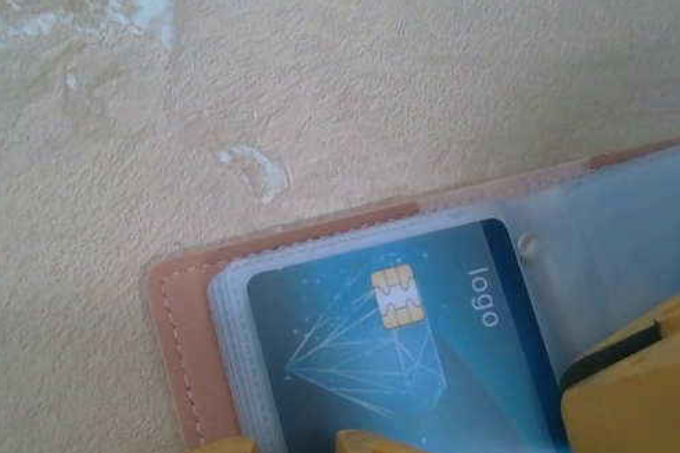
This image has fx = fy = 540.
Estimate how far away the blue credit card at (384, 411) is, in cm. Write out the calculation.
True size ≈ 5.4 cm
Edges: (284, 438), (548, 367)
Apparent size = √((548 - 284)² + (438 - 367)²) = 273 px
Distance from the camera = focal length × true size / apparent size = 540 × 5.4 / 273 = 10.7 cm
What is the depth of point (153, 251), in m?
0.10
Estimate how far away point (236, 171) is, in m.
0.11
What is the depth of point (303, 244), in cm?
10.4
